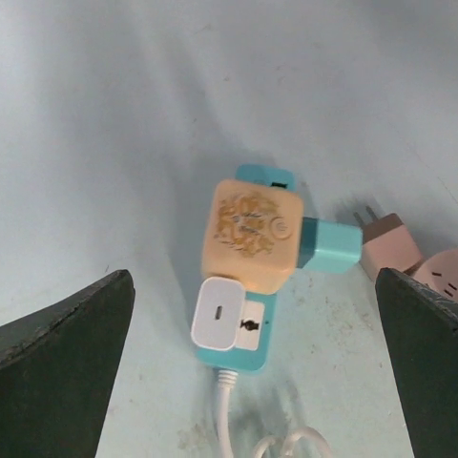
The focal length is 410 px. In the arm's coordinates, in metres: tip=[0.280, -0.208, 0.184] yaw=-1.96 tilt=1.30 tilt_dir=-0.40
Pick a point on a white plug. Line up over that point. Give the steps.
White plug: pixel (220, 300)
Where the gripper would land: (246, 341)
Error right in the image: about -0.016 m
Error up in the image: about 0.018 m
Image right, in the arm's axes = (cos(yaw), sin(yaw)) = (cos(-1.96), sin(-1.96)) = (-0.379, -0.925)
Image up, in the arm's axes = (-sin(yaw), cos(yaw)) = (0.925, -0.379)
Move = error right * image right + error up * image up = -0.016 * (-0.379, -0.925) + 0.018 * (0.925, -0.379) = (0.023, 0.008) m
Goal = tip + move = (0.280, -0.208) + (0.023, 0.008) = (0.303, -0.200) m
Distance to move = sqrt(0.023^2 + 0.008^2) = 0.024 m
Lined up already (within 0.02 m)? 0.024 >= 0.02, so no
